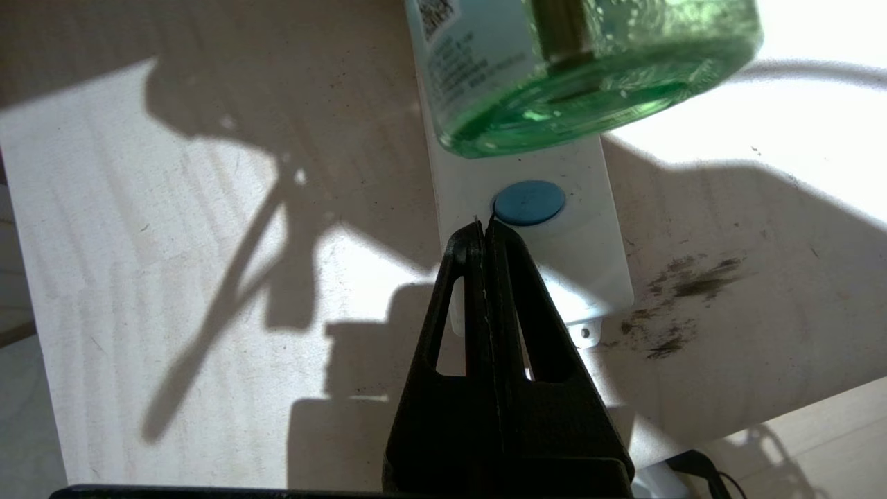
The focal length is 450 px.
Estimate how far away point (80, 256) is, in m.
0.170
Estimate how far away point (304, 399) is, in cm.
16.5
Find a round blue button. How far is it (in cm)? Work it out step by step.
Location: (524, 203)
Edges: (493, 203), (565, 203)
Size in the image = 565 - 493 = 72 px
Actual size: about 2.1 cm
Distance = focal length * actual size / size in the image = 450 * 2.1 / 72 = 13.1 cm
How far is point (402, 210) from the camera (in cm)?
17.3
